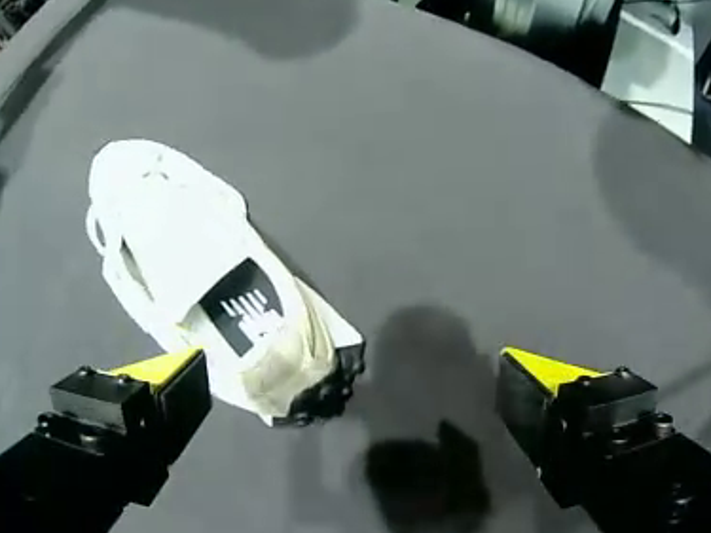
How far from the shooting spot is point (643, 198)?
0.951 ft

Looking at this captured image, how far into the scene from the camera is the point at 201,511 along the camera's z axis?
0.838 feet

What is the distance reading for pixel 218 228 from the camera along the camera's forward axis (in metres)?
0.241

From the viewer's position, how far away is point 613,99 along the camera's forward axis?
0.322m

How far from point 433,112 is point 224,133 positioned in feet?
0.648

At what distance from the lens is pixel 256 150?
1.130 feet

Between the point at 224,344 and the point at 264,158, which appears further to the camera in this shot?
the point at 264,158

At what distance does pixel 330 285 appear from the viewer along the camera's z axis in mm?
301

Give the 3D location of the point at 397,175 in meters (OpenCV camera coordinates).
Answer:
(0.034, -0.074, 0.322)

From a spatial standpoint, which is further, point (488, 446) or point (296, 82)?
point (296, 82)

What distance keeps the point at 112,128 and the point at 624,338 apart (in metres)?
0.546

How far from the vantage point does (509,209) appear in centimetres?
30.3

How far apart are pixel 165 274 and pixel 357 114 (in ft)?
0.717

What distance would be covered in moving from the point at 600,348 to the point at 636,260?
0.082 metres

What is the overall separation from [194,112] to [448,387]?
1.143 ft

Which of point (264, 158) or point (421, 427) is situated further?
point (264, 158)

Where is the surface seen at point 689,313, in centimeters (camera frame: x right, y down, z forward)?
(28.2, 5.3, 25.5)

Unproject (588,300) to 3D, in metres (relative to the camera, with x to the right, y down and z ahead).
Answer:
(0.179, 0.032, 0.274)

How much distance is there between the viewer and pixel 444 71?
0.350 m

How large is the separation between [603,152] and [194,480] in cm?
44.6

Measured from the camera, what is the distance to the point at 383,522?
0.244 metres
